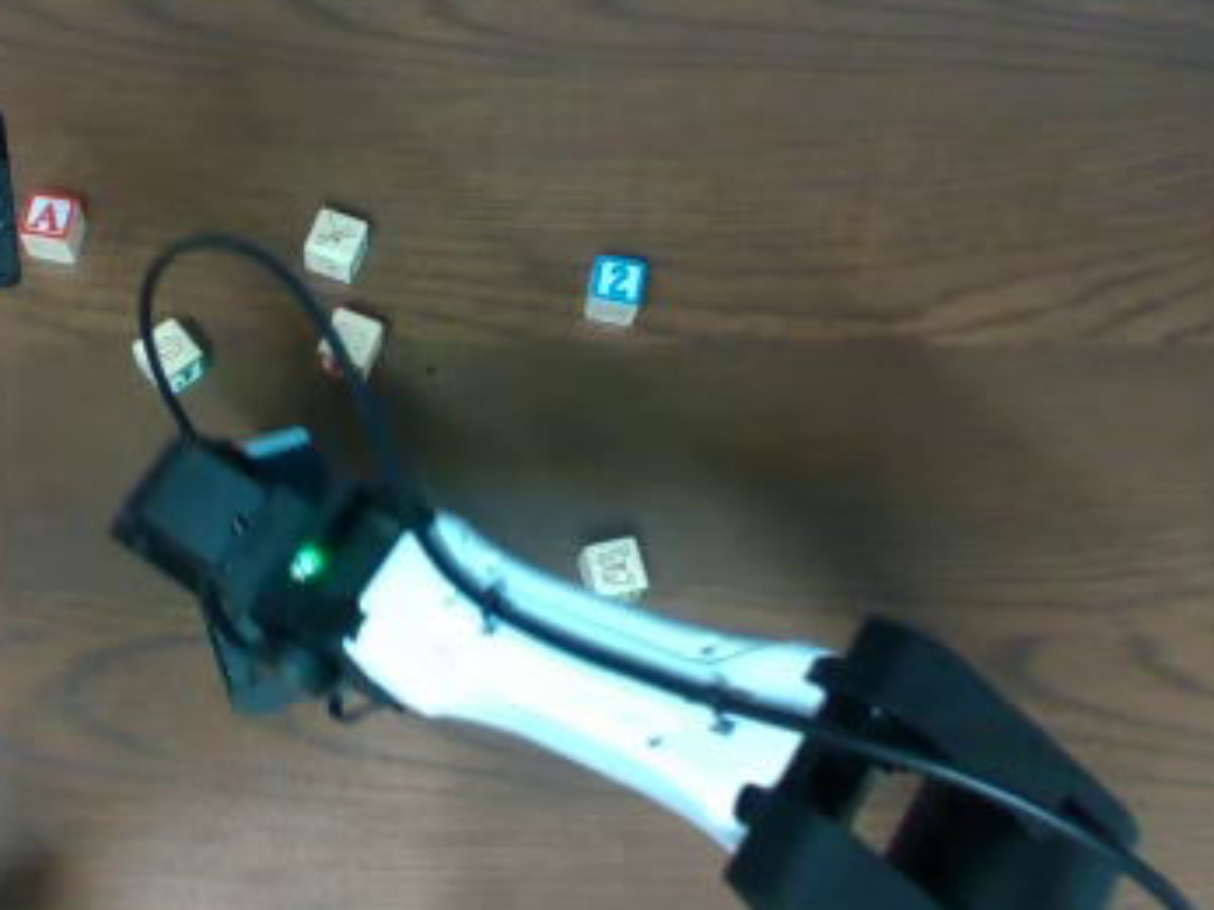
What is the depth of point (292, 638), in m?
0.591
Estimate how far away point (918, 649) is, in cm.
45.7
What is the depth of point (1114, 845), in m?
0.483
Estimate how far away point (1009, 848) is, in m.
0.473
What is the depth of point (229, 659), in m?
0.768
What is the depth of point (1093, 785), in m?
0.476
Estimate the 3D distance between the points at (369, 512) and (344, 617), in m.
0.046
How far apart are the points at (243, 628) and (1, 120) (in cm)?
28.4
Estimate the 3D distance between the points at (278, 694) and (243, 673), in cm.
2.0
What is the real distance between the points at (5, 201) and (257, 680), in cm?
28.3
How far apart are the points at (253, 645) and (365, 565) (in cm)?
19.5
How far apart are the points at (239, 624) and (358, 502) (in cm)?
18.1
